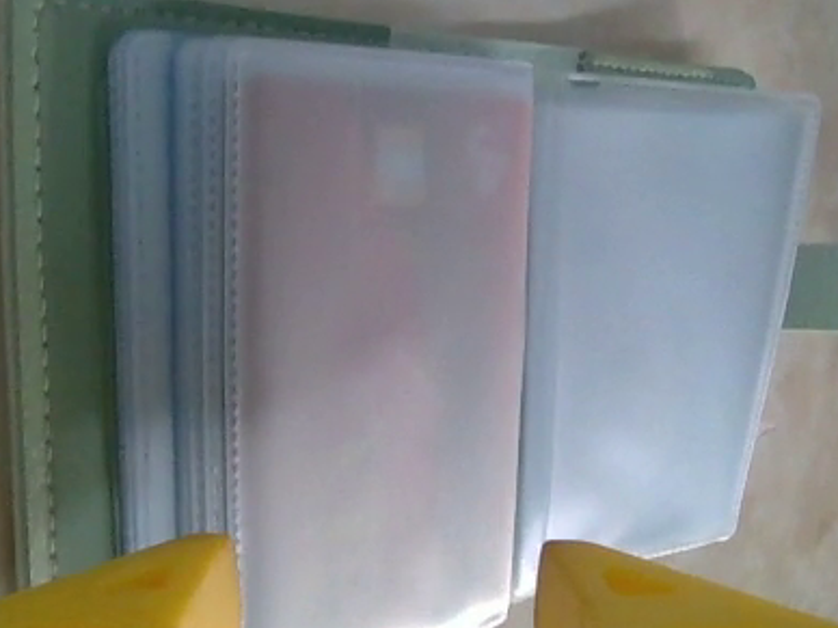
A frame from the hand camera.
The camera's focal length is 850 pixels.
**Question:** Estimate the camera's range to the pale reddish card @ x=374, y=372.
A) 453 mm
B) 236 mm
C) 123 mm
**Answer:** C)

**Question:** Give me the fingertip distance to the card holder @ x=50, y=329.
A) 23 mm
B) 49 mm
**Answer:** B)

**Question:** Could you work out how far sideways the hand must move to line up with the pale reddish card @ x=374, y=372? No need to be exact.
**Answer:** Left by 2 mm.

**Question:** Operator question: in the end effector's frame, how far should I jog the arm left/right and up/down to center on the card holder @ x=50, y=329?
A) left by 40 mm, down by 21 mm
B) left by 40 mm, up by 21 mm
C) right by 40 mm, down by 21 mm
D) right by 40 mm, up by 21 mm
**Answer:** B)

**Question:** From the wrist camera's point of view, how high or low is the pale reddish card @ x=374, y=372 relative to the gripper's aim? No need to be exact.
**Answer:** Up by 5 mm.

